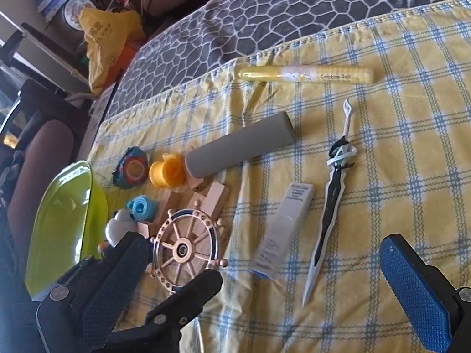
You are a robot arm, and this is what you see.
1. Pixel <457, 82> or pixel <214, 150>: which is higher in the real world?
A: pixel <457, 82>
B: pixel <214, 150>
B: pixel <214, 150>
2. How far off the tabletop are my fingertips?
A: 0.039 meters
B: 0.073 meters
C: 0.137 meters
B: 0.073 meters
